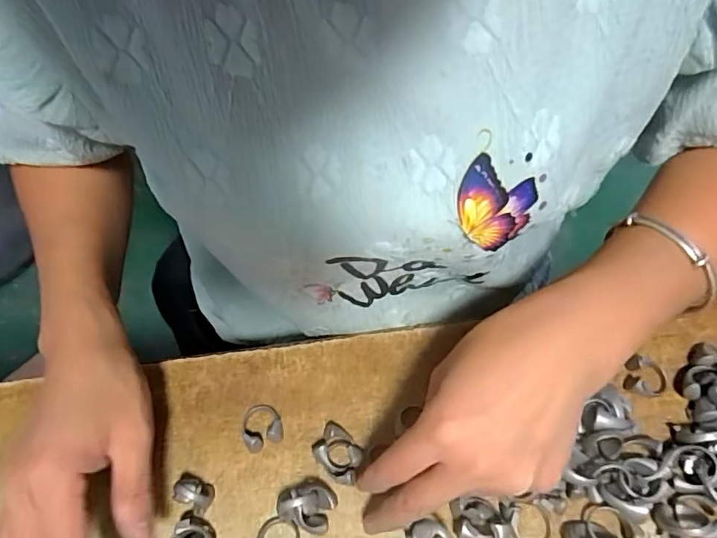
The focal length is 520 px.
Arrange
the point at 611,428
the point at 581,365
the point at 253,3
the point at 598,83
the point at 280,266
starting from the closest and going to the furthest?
the point at 253,3, the point at 598,83, the point at 581,365, the point at 280,266, the point at 611,428

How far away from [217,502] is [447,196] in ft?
0.690

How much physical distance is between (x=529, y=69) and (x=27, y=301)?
51.55 inches

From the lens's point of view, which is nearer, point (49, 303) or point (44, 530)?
point (44, 530)

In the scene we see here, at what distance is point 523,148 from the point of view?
0.707ft

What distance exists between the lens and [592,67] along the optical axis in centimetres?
20.9

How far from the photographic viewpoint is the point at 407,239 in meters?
0.242

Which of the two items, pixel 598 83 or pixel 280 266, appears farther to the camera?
pixel 280 266

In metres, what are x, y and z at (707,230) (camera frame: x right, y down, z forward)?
(0.197, -0.022, 0.298)

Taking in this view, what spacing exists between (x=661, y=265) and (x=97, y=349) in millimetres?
294

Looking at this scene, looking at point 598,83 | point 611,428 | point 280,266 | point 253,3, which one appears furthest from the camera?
point 611,428

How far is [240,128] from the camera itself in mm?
212

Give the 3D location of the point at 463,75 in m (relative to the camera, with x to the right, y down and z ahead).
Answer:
(0.040, -0.075, 0.202)

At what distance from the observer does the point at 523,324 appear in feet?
0.804

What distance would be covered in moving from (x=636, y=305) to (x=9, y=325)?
130.5 cm

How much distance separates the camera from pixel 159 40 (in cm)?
20.0

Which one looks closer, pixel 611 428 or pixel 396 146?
pixel 396 146

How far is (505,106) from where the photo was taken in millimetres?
207

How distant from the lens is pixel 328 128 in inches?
8.45

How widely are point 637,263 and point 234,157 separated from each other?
20.5 cm

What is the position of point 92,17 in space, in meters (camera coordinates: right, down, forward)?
(-0.102, -0.097, 0.198)

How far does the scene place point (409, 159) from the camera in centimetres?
22.0

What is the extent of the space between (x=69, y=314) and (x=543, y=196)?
25.6 cm
